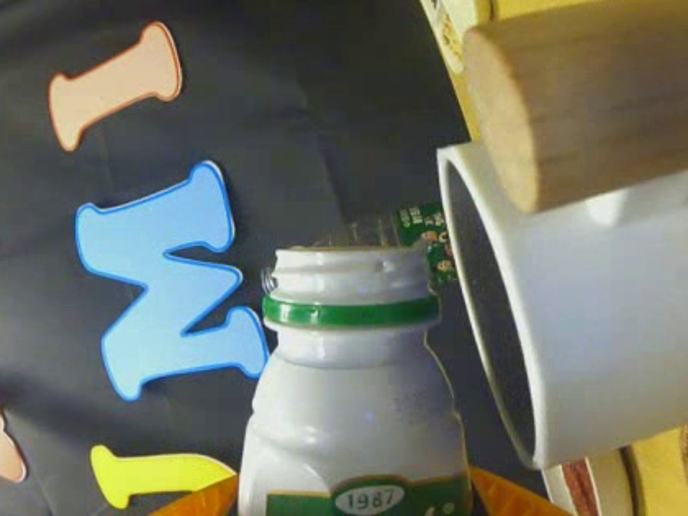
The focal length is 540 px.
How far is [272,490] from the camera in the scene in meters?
0.101

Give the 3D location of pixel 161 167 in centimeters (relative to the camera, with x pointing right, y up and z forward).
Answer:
(-30.6, 17.3, 85.3)

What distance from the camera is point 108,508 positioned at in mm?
811

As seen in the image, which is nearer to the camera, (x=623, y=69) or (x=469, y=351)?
(x=623, y=69)

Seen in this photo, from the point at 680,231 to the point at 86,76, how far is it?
3.500 feet

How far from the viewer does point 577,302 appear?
80 mm

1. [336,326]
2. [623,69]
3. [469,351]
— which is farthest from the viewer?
[469,351]

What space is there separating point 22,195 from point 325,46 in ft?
2.128

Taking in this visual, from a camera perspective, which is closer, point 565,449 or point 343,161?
point 565,449

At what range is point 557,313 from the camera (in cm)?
8.1

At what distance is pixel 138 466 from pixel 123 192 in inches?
21.18

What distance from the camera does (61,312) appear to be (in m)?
0.862

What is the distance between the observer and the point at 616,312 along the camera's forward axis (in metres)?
0.079

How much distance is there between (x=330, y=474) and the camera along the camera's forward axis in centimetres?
9.7

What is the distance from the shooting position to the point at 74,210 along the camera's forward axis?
0.876 metres

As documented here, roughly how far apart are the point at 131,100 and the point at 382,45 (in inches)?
17.85

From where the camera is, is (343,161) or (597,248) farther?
(343,161)

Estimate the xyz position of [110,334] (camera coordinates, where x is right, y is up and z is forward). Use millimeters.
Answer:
(-395, -148, 841)

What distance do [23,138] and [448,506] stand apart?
1097 mm

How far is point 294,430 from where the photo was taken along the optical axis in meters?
0.102

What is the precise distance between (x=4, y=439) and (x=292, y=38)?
1.026 metres

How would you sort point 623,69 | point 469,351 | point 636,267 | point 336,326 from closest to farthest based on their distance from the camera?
point 623,69, point 636,267, point 336,326, point 469,351

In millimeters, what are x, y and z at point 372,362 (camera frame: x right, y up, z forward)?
(6, -24, 104)
